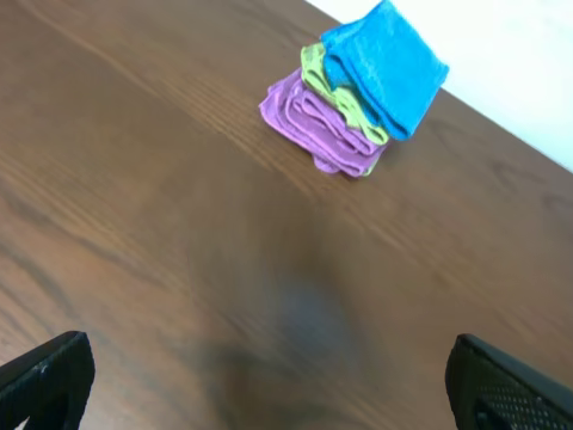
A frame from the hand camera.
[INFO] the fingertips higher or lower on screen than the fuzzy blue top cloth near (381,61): lower
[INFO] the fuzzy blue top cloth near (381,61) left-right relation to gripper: right
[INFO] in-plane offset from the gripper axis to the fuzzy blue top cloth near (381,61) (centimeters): 12.1 right and 3.9 up
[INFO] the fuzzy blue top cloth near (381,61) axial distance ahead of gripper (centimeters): 36.9
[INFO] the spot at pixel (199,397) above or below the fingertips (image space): below
